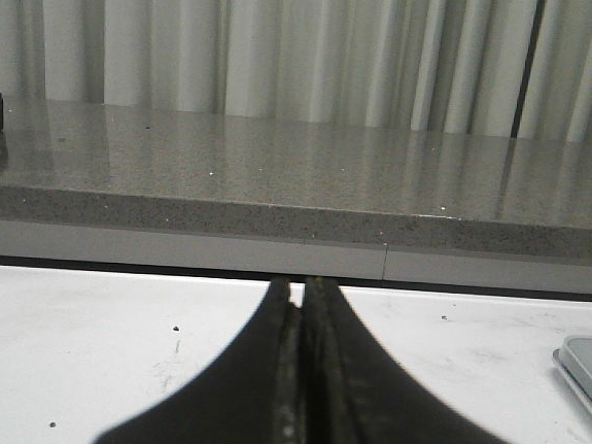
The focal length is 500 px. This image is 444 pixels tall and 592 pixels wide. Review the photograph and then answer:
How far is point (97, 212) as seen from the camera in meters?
0.582

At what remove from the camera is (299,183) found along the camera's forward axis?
0.658 m

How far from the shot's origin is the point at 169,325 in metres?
0.505

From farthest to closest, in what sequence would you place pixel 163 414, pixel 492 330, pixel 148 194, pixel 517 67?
pixel 517 67, pixel 148 194, pixel 492 330, pixel 163 414

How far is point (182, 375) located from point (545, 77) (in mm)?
995

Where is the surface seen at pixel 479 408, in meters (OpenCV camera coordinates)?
(0.150, 0.152, 0.419)

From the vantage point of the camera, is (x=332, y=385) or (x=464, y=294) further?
(x=464, y=294)

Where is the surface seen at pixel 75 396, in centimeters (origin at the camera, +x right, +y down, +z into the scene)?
(-16.9, 13.3, 40.2)

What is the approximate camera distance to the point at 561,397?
0.439 m

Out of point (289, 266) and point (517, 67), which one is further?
point (517, 67)

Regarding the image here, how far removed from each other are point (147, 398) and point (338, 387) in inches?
14.51

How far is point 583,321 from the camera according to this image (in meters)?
0.566

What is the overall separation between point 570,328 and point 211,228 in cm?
41.1

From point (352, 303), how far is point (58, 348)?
0.964 ft

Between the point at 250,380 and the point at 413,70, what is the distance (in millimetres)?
1033

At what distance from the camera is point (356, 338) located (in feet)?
0.301

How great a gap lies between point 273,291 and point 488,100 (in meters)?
1.072

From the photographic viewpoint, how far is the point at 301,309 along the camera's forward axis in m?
0.122

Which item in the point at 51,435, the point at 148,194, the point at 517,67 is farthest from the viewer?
the point at 517,67

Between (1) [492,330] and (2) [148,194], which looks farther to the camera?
(2) [148,194]

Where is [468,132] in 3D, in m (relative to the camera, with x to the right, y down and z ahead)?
(0.376, -0.195, 1.084)

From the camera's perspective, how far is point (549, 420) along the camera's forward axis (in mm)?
410

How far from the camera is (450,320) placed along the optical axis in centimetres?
54.7
